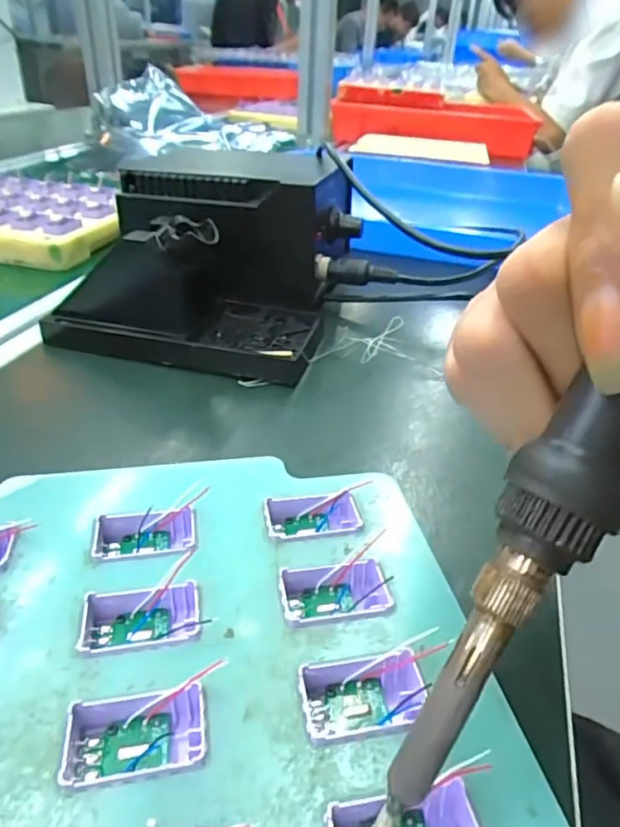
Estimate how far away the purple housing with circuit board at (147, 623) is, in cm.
16.2
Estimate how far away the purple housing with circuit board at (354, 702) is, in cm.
14.5
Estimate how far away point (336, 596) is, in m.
0.167
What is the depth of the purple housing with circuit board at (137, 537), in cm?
18.9
